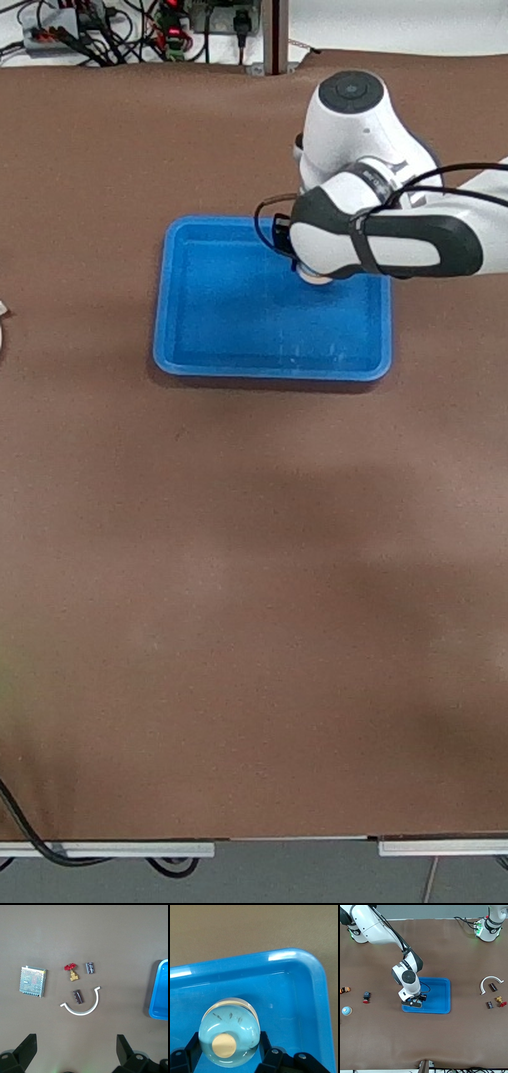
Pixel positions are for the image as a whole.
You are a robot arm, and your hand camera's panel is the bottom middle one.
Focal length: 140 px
Operator: The pale blue bell at (x=229, y=1032) width?
Robot: 57 millimetres
Operator: So how far away from us is the pale blue bell at (x=229, y=1032) in this picture?
Robot: 118 millimetres
